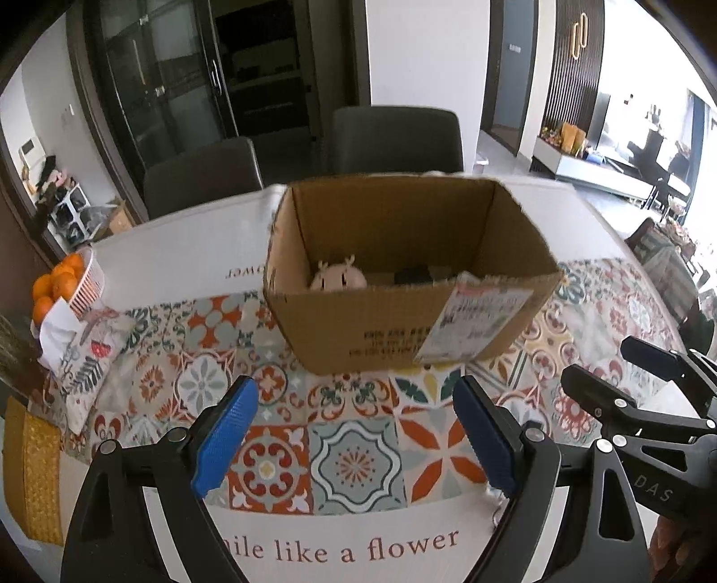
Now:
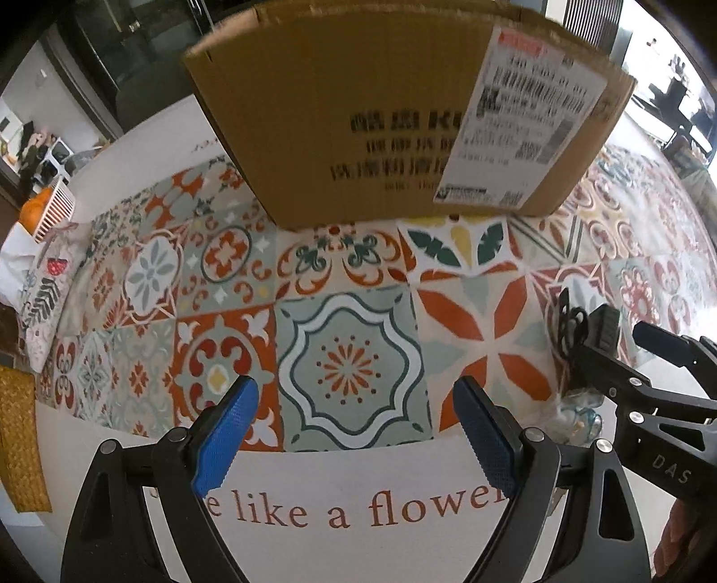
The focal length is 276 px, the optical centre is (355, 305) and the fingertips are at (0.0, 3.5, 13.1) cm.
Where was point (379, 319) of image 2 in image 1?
[375, 438]
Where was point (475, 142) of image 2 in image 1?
[439, 337]
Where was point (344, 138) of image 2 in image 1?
[359, 339]
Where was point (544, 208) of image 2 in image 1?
[494, 353]
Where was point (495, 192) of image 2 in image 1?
[454, 354]
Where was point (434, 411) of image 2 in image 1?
[408, 491]
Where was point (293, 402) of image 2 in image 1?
[320, 486]
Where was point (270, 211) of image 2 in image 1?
[303, 362]
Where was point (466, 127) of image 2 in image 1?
[433, 332]
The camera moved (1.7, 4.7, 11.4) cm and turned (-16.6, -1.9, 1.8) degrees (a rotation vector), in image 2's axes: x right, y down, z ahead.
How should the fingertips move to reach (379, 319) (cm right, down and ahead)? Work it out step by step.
In image 1: (375, 438)
Lens distortion: too large to triangulate
Depth by eye: about 17.8 cm
Right of the camera = (x - centre x) * depth / focal length = (379 - 355) * 17.8 / 276 = 1.5 cm
Down from the camera = (y - centre y) * depth / focal length = (319 - 305) * 17.8 / 276 = 0.9 cm
Offset = (right, down, depth) - fingertips = (1.5, 0.9, 17.8) - (0.0, 3.5, 13.1) = (1.5, -2.6, 4.7) cm
Between the fingers? no
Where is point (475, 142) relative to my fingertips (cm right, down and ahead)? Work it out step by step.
In image 1: (439, 337)
Lens distortion: too large to triangulate
Depth by eye: about 12.4 cm
Right of the camera: about 6.7 cm
Down from the camera: about -9.1 cm
Offset = (right, down, depth) - fingertips = (6.7, -9.1, 12.4) - (0.0, 3.5, 13.1) = (6.7, -12.6, -0.7) cm
Between the fingers? no
